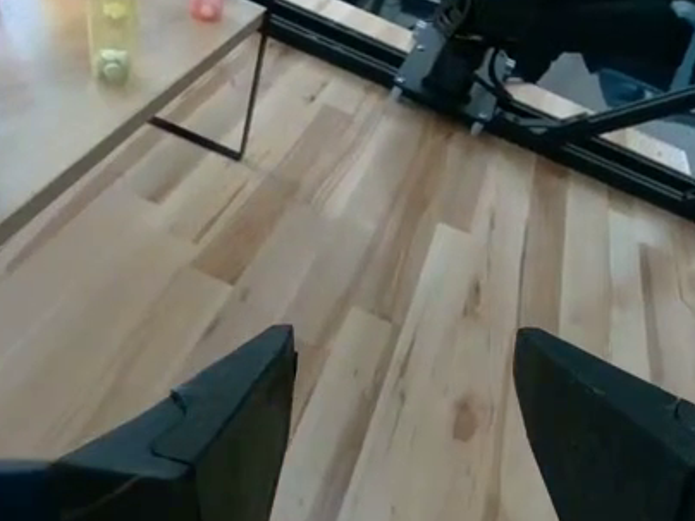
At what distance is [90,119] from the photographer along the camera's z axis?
0.291 metres

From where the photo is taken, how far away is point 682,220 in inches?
26.93

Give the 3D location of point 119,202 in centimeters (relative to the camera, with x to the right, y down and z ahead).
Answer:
(-18.6, -4.8, 45.9)

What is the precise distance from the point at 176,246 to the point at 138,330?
0.274 feet

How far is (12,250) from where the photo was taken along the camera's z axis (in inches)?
15.82

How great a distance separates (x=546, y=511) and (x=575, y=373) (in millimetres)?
345

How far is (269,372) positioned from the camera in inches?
3.29

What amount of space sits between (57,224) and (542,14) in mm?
523

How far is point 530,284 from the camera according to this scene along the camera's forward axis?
1.729 feet

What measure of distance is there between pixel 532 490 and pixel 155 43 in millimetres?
391

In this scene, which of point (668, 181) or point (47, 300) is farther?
point (668, 181)

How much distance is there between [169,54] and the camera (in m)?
0.353

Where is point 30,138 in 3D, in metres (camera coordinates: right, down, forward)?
(-0.153, -0.059, 0.270)

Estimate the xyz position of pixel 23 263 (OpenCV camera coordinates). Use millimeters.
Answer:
(-228, 2, 397)

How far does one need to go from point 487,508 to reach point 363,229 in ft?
0.841

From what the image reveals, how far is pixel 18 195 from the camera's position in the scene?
24.6 centimetres

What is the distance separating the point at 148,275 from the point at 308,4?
545mm

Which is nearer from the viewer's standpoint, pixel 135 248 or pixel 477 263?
pixel 135 248

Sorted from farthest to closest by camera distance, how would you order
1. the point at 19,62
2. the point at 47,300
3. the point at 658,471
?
the point at 47,300 > the point at 19,62 > the point at 658,471

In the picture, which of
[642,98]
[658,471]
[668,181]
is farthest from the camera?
[668,181]

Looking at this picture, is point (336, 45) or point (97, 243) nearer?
point (97, 243)

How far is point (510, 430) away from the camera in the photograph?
0.412 meters

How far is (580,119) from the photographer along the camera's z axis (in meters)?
0.665
